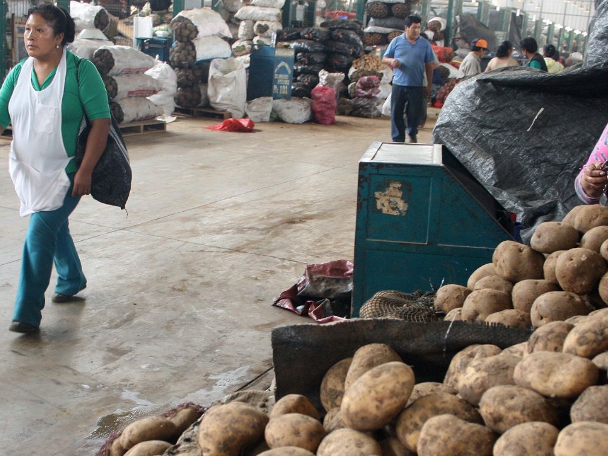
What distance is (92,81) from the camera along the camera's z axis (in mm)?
4261

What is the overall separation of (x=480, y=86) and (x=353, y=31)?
12926mm

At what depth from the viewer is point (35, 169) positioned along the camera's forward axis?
4.21 metres

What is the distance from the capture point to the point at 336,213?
24.4 ft

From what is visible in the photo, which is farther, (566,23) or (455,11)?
(566,23)

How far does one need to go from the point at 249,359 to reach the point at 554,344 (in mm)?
2298

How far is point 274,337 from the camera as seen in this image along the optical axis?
93.0 inches

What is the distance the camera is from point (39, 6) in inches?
163

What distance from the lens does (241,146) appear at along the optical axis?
11.2 metres

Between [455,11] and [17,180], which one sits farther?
[455,11]

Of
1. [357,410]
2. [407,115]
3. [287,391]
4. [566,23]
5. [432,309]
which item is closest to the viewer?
[357,410]

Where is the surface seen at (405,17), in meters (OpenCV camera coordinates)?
(2.38, -4.97, 20.61)

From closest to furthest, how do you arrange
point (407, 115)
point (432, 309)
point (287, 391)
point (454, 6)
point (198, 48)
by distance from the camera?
point (287, 391) → point (432, 309) → point (407, 115) → point (198, 48) → point (454, 6)

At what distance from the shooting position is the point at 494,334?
92.3 inches

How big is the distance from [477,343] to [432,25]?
20.5m

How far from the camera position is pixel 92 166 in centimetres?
432

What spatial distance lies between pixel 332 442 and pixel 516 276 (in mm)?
999

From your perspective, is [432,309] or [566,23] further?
[566,23]

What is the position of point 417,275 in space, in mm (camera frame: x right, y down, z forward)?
(565, 240, 4285)

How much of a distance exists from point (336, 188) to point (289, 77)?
6.07 metres

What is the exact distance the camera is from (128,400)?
3.61 meters

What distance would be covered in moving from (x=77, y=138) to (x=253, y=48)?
1087cm

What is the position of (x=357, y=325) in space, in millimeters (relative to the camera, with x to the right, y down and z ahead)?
(150, 273, 2370)
